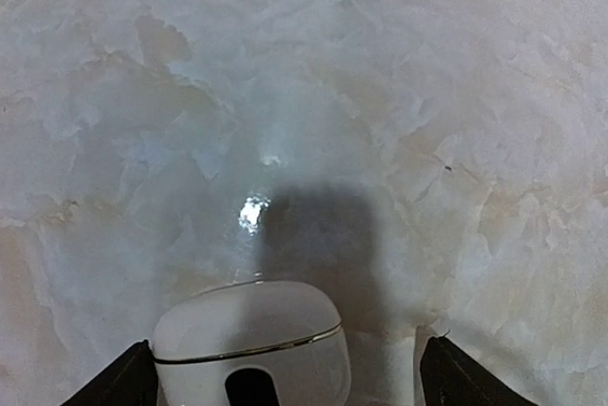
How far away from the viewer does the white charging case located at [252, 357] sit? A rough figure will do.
About 8 cm
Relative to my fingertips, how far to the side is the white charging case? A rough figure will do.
1 cm to the left
